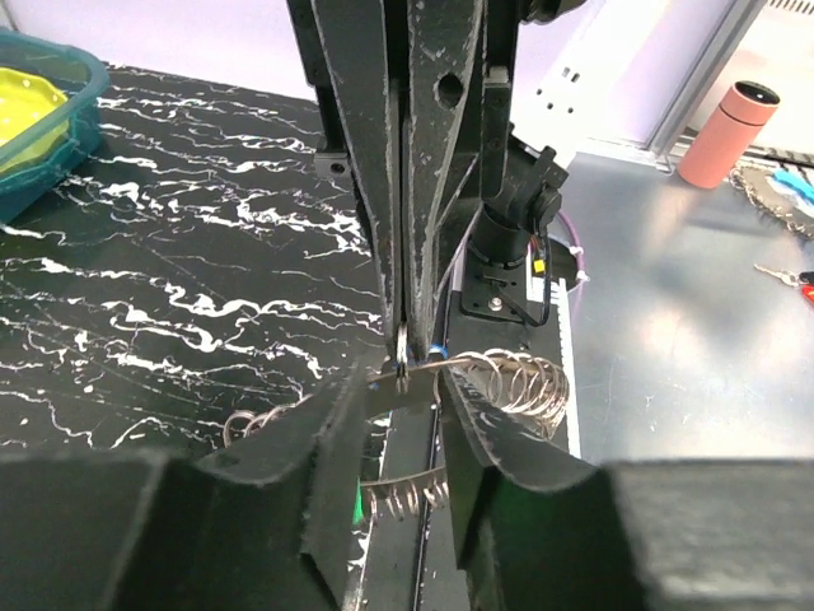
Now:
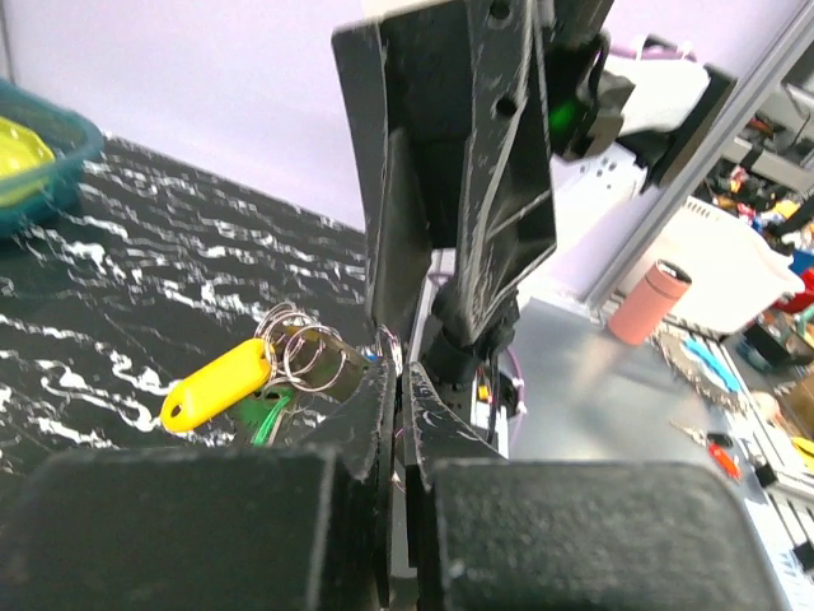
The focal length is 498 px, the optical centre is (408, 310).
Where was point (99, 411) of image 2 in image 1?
[165, 340]
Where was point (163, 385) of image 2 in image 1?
[218, 307]
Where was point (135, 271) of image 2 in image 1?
[171, 202]
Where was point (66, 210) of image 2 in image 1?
[95, 153]
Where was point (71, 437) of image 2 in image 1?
[146, 366]
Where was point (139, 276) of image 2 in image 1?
[175, 206]
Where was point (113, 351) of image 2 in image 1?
[167, 283]
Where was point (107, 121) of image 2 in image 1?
[115, 50]
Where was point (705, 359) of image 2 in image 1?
[799, 190]
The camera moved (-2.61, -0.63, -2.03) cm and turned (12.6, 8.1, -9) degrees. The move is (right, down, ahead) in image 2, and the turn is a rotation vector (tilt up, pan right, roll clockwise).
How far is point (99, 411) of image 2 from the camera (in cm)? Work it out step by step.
Same point in image 1: (165, 340)
Lens distortion: small
Without the rotation = (165, 340) rotated by (-12.6, -8.1, 9) degrees = (50, 411)
Disparity in x = 50 - 99 = -49 px
Pixels from centre = 50 - 408 = -358 px
Depth = (focal length * move right - pixels from centre * move ahead) / disparity = (498 * (-2.61) - (-358) * (-2.03)) / (-49) = (-1299.78 - 726.74) / (-49) = -2026.52 / (-49) = 41.4 cm
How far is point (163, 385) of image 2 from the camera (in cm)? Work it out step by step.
Same point in image 1: (218, 307)
Lens distortion: small
Without the rotation = (218, 307) rotated by (-12.6, -8.1, 9) degrees = (122, 383)
Disparity in x = 122 - 163 = -41 px
Pixels from centre = 122 - 408 = -286 px
Depth = (focal length * move right - pixels from centre * move ahead) / disparity = (498 * (-2.61) - (-286) * (-2.03)) / (-41) = (-1299.78 - 580.58) / (-41) = -1880.36 / (-41) = 45.9 cm
